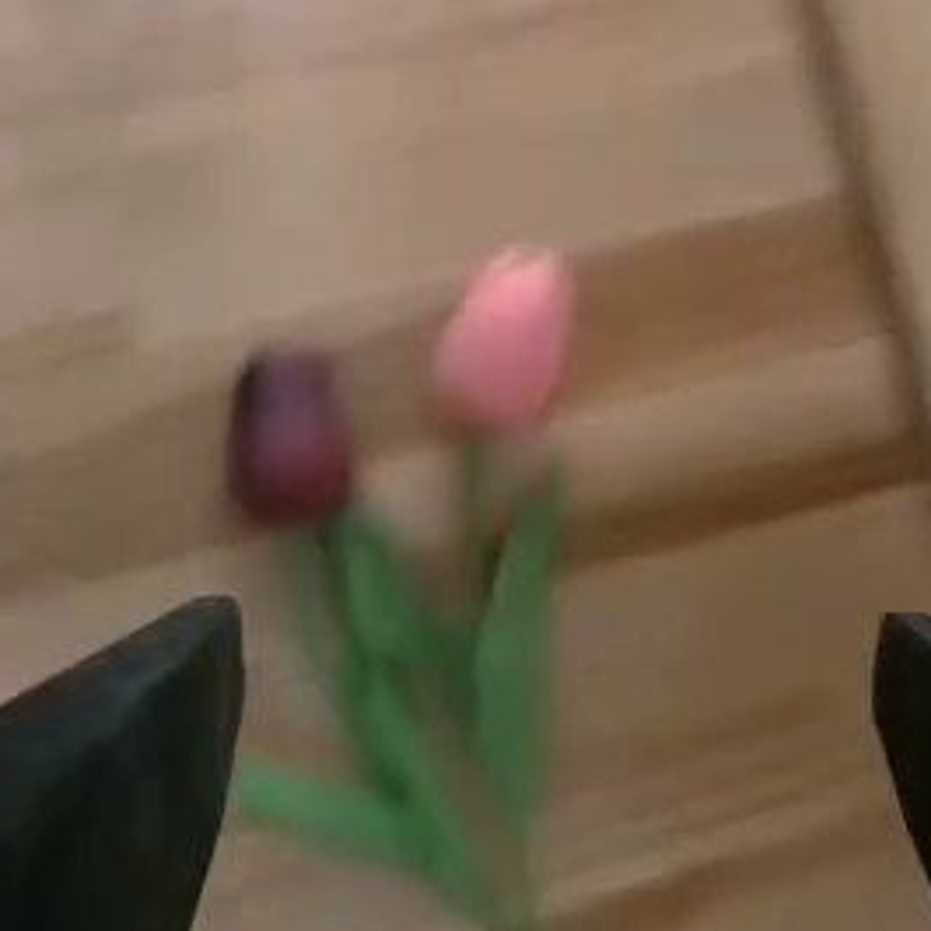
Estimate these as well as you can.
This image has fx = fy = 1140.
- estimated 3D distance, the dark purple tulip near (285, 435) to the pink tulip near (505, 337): 2.5 in
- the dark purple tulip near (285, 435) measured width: 1.3 in
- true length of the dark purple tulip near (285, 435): 1.9 in
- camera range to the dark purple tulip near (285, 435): 11.6 in
